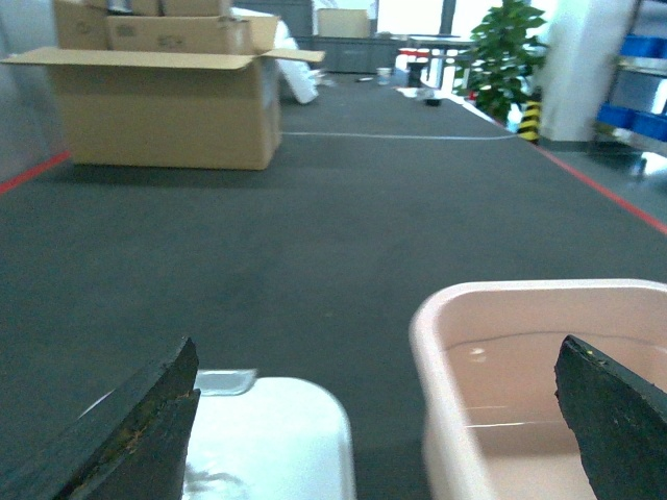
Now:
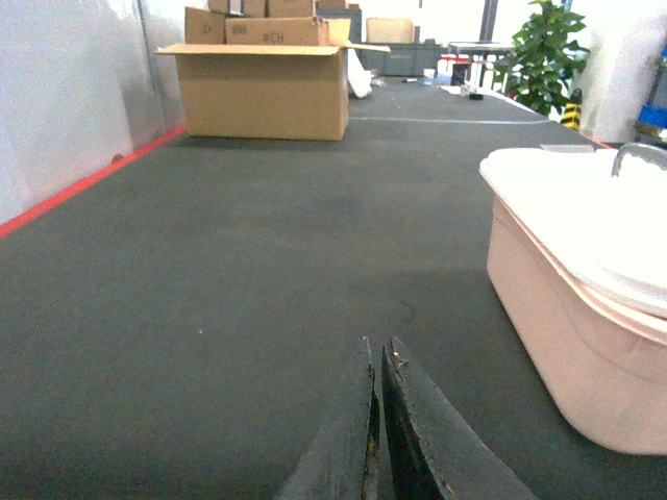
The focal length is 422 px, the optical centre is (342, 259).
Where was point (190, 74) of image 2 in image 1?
[66, 88]
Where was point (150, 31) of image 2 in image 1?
[9, 28]
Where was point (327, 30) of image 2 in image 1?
[248, 31]
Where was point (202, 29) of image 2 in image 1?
[78, 29]
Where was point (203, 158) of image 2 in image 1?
[76, 203]
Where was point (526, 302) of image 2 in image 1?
out of view
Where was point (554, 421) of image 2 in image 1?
out of view
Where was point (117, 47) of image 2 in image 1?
out of view
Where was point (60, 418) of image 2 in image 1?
out of view
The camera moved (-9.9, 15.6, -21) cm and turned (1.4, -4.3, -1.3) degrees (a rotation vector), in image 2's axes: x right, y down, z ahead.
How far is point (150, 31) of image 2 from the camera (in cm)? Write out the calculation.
In image 1: (9, 28)
Lens distortion: small
Without the rotation = (9, 28) rotated by (-1.4, 4.3, 1.3) degrees = (66, 46)
Parallax in x = 66 − 150 = -84 px
Pixels from centre = 66 − 342 = -276 px
Depth = (focal length × move right − pixels from centre × move ahead) / parallax = (422 × (-9.9) − (-276) × (-21)) / (-84) = (-4177.8 − 5796) / (-84) = -9973.8 / (-84) = 118.7 cm
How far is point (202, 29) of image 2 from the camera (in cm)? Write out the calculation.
In image 1: (78, 29)
Lens distortion: small
Without the rotation = (78, 29) rotated by (-1.4, 4.3, 1.3) degrees = (128, 46)
Parallax in x = 128 − 202 = -74 px
Pixels from centre = 128 − 342 = -214 px
Depth = (focal length × move right − pixels from centre × move ahead) / parallax = (422 × (-9.9) − (-214) × (-21)) / (-74) = (-4177.8 − 4494) / (-74) = -8671.8 / (-74) = 117.2 cm
